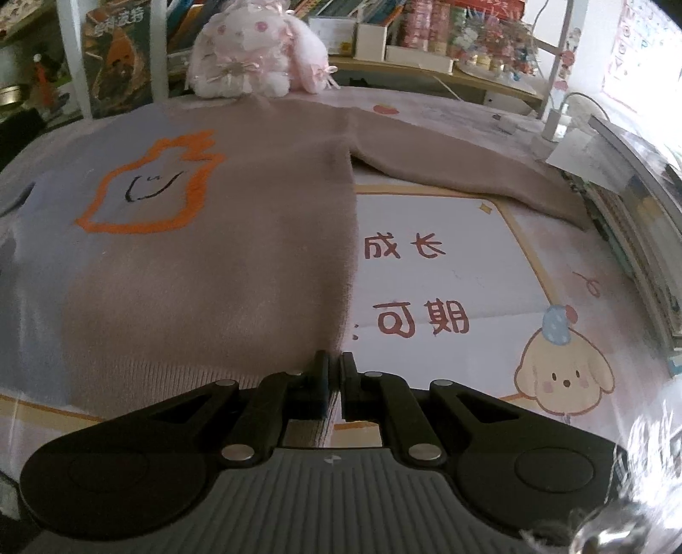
Prompt: Depth of pixel column 402, row 239 from the viewer?
Response: about 23.5 cm

Prompt: Estimate, in the real 3D scene, the distance from pixel column 278, row 327 to pixel column 359, row 172.
Response: about 19.2 cm

Prompt: Which of these is closer to the viewer: pixel column 278, row 327 or pixel column 163, row 224?
Response: pixel column 278, row 327

Prompt: Along the viewing direction, how far away is pixel column 398, row 209?
Response: about 25.7 cm

Prompt: How far does pixel column 256, row 451 lie from the point of view of this shot?
Response: about 5.6 cm

